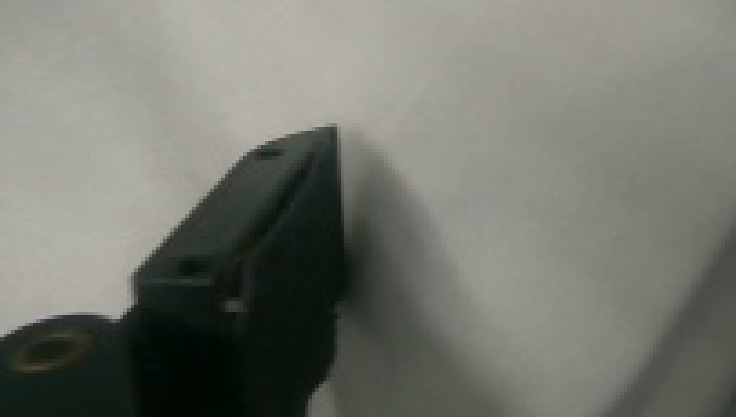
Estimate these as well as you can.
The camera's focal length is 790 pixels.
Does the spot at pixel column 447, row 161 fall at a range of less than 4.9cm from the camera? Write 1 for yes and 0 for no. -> 0
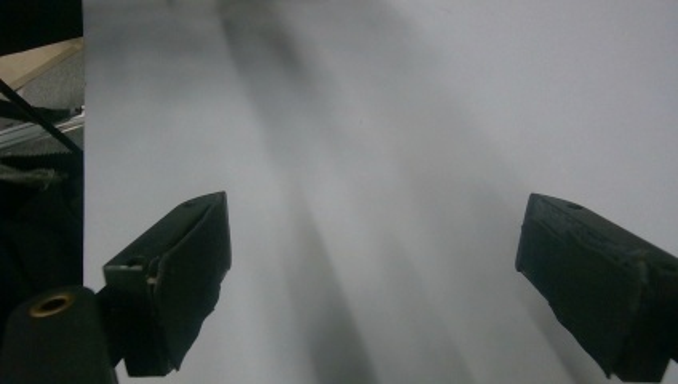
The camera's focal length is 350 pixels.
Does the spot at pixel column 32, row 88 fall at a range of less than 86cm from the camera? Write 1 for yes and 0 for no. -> 0
